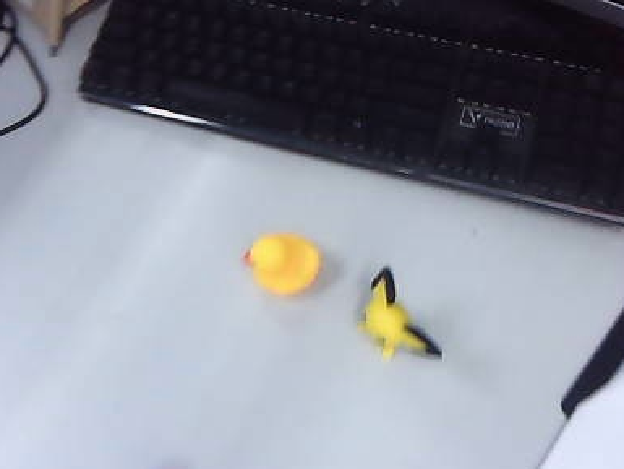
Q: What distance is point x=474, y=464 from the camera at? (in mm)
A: Its depth is about 489 mm.
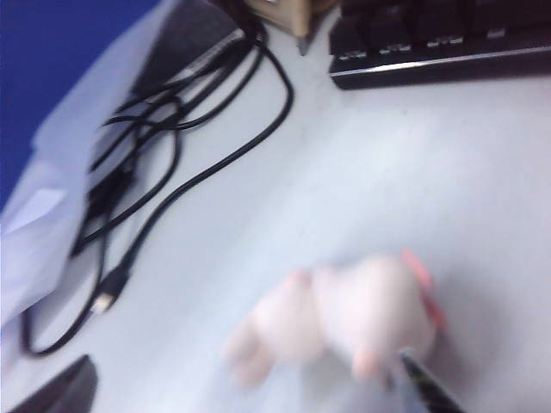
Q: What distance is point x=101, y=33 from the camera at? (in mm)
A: Its depth is about 348 mm.
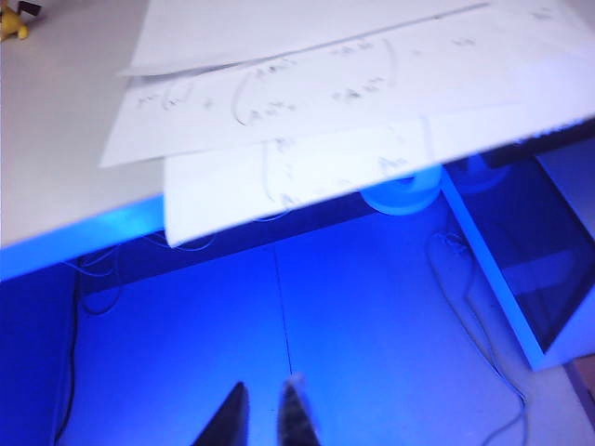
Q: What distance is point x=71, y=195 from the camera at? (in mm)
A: Its depth is about 214 mm.
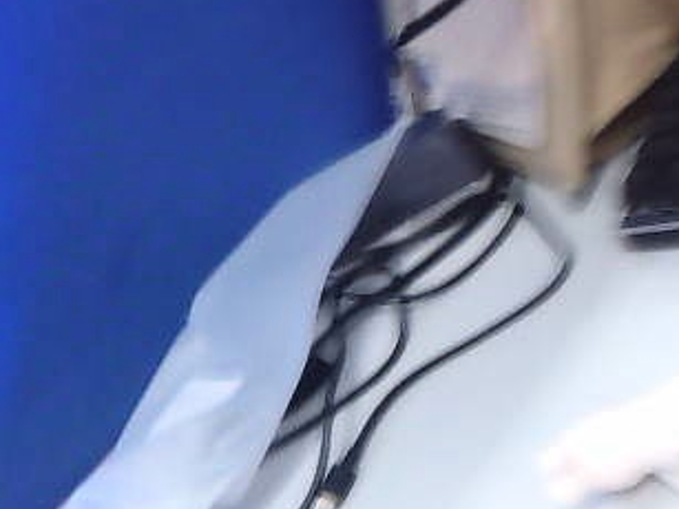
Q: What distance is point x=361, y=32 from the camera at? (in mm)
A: Its depth is about 626 mm.
